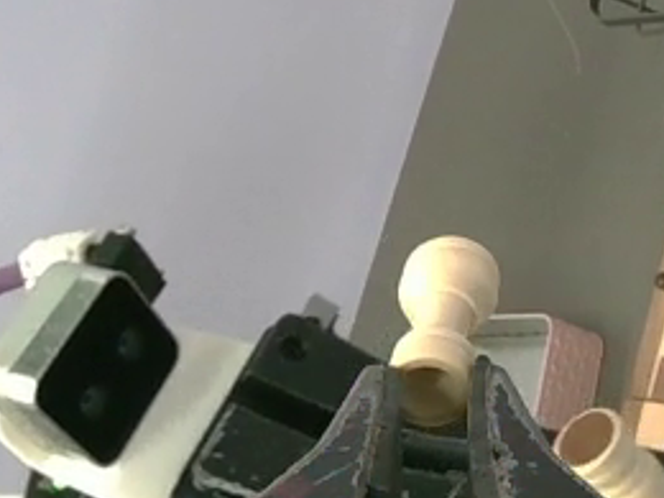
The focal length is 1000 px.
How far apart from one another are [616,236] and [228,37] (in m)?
0.448

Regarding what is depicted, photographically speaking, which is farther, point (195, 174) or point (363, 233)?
point (363, 233)

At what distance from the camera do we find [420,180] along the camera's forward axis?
38.04 inches

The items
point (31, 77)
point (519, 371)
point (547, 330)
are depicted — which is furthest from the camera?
point (31, 77)

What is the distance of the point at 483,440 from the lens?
110 millimetres

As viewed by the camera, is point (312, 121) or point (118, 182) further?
point (312, 121)

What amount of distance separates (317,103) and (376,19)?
0.374 ft

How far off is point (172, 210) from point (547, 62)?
36.9 cm

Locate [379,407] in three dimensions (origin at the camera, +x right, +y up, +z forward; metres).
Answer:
(0.006, -0.019, 0.121)

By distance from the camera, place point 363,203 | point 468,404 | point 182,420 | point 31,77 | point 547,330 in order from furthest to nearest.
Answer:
point 363,203, point 31,77, point 547,330, point 182,420, point 468,404

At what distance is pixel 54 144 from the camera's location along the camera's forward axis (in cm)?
90.6

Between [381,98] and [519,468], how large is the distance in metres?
0.966

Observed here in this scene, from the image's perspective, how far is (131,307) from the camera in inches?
10.99

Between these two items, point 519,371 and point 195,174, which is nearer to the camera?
point 519,371

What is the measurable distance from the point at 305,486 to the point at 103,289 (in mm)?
181

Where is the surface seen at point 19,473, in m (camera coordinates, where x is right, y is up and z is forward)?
(-0.264, -0.192, 0.896)

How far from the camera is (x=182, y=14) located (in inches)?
37.53

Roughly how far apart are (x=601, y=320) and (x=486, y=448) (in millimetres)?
607

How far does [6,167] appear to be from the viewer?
0.890 metres

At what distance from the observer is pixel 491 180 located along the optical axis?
86.3cm

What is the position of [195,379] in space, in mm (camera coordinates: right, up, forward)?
(-38, -37, 292)

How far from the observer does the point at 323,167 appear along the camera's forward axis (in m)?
1.020

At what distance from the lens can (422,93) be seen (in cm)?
106.5
